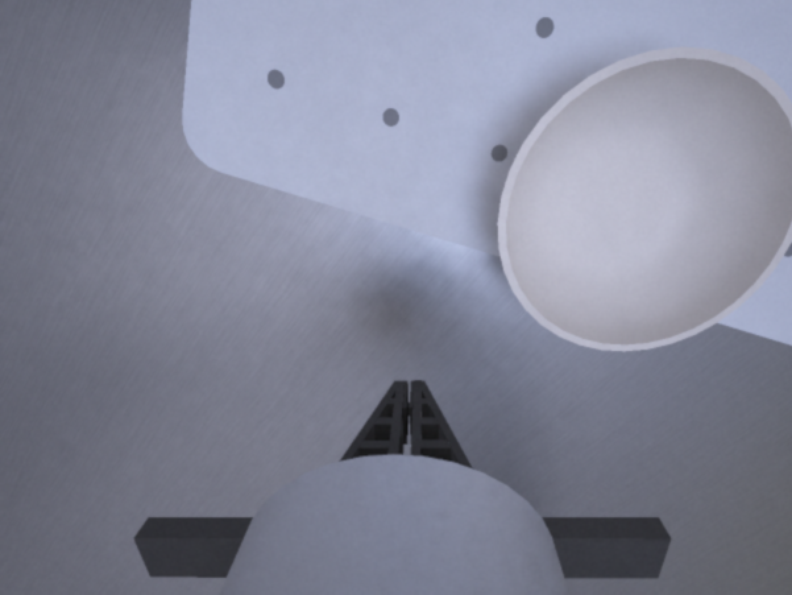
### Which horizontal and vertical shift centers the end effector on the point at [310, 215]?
Approximately 1.8 inches left and 2.2 inches up.

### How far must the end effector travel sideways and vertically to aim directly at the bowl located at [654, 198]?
4.1 inches right and 2.5 inches up, then it's aligned.

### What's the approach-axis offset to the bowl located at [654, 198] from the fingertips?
2.0 inches from the fingertips.

